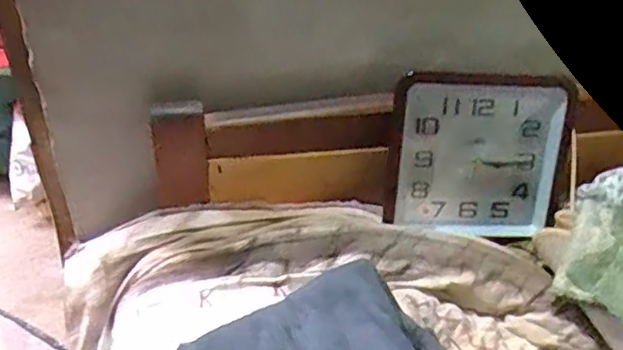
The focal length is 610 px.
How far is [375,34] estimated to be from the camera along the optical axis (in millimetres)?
1195

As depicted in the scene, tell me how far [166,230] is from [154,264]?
62mm

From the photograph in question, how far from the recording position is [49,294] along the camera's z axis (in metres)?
1.632

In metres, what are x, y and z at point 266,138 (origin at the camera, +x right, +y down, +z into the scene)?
(-0.077, -0.062, 1.042)

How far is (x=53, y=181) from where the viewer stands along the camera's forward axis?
1.101 metres

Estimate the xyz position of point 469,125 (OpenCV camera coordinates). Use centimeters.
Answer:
(27.0, -8.4, 104.5)

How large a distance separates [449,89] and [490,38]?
17.9cm

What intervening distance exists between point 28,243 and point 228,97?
86.9 centimetres

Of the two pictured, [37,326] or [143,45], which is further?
[37,326]

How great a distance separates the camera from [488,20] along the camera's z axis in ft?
3.650

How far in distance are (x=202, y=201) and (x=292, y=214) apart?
0.167 meters

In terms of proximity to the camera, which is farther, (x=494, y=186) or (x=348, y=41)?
(x=348, y=41)

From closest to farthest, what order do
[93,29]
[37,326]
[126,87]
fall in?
[93,29] < [126,87] < [37,326]

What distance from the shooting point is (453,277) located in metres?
0.946

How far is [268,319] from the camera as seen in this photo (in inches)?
30.02

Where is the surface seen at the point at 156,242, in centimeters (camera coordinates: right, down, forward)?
(-26.9, 11.8, 106.4)

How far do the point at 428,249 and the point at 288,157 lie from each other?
29.0 cm

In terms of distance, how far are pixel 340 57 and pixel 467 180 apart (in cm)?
36.3

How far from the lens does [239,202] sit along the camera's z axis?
109.0cm

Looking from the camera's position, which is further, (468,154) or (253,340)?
(468,154)

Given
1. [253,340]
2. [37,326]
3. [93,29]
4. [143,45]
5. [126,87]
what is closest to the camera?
[253,340]

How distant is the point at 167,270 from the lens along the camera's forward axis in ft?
3.395

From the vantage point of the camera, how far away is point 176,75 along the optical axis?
1.153m
